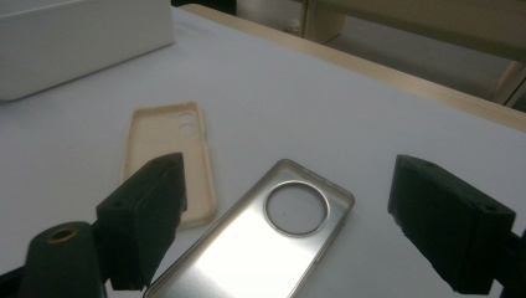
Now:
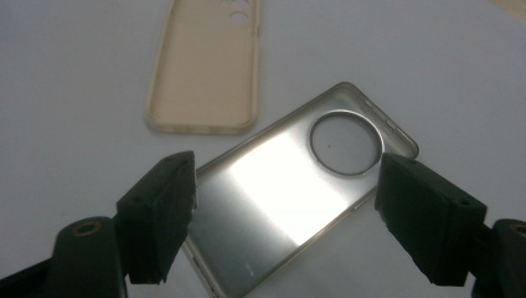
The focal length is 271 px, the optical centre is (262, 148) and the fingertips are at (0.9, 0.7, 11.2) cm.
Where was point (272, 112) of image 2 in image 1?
[229, 199]
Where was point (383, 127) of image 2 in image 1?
[324, 186]
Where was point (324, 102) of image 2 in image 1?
[271, 178]
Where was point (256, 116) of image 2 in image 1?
[216, 204]
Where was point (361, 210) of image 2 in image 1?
[323, 261]
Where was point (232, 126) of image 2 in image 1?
[197, 217]
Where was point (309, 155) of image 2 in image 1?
[269, 226]
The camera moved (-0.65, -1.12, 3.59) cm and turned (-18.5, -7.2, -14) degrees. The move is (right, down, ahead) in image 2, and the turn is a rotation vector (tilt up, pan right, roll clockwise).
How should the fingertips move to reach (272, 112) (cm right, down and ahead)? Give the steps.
In image 1: (229, 199)
Lens distortion: small
Corrected for the turn = (229, 199) rotated by (18.5, 7.2, 14) degrees = (263, 106)
Disparity in x = 263 − 272 = -9 px, too small to triangulate
Estimated depth ≈ 21.0 cm
Right of the camera = (x − centre x) × depth ÷ focal length = (272 − 262) × 21.0 ÷ 271 = 0.8 cm
Down from the camera = (y − centre y) × depth ÷ focal length = (112 − 148) × 21.0 ÷ 271 = -2.8 cm
Offset = (right, down, depth) − fingertips = (0.8, -2.8, 21.0) − (0.9, 0.7, 11.2) = (-0.1, -3.5, 9.8) cm
Is that point where the fingertips would close? no
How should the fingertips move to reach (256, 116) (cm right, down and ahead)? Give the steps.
In image 1: (216, 204)
Lens distortion: small
Corrected for the turn = (216, 204) rotated by (18.5, 7.2, 14) degrees = (249, 108)
Disparity in y = 108 − 116 = -8 px, too small to triangulate
Estimated depth ≈ 20.2 cm
Right of the camera = (x − centre x) × depth ÷ focal length = (256 − 262) × 20.2 ÷ 271 = -0.4 cm
Down from the camera = (y − centre y) × depth ÷ focal length = (116 − 148) × 20.2 ÷ 271 = -2.4 cm
Offset = (right, down, depth) − fingertips = (-0.4, -2.4, 20.2) − (0.9, 0.7, 11.2) = (-1.3, -3.1, 9.0) cm
Is that point where the fingertips would close? no
